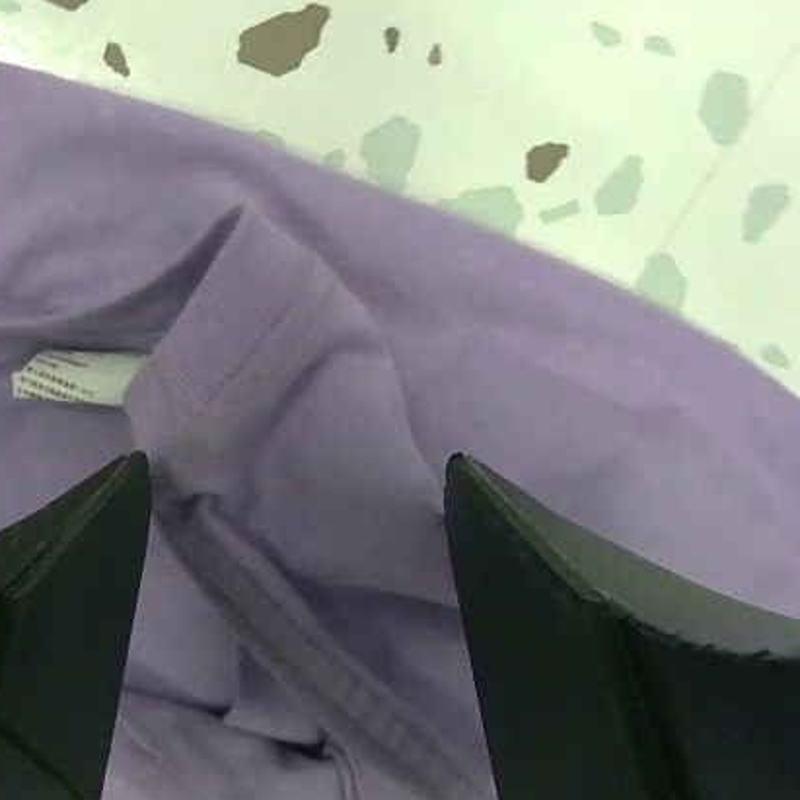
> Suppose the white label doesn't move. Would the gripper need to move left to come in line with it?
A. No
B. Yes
B.
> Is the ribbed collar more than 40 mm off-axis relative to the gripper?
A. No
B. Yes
A.
